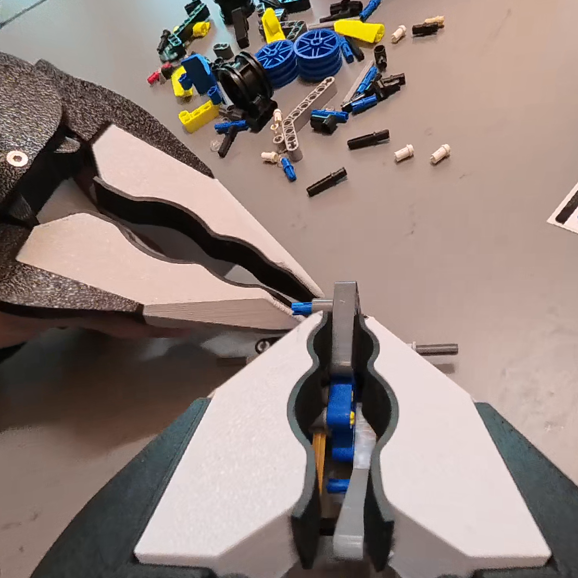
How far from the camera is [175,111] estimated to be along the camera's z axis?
355 mm

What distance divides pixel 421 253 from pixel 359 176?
68mm

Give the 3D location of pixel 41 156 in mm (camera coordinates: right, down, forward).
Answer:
(-83, -43, 166)

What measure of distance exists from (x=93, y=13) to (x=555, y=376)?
586 mm

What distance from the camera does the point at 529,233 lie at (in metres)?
0.181

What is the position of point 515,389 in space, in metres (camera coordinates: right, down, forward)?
(0.086, 0.038, 0.146)

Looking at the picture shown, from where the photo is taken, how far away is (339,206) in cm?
23.6

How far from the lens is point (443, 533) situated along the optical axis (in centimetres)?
5.8

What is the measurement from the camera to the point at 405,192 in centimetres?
22.4

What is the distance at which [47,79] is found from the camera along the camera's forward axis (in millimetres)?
177

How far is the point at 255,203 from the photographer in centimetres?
26.3

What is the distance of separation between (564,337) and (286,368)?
117mm

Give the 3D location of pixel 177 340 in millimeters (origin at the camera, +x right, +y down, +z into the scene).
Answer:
(-55, 29, 224)

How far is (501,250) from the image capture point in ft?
0.597

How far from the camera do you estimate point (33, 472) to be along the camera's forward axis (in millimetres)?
211
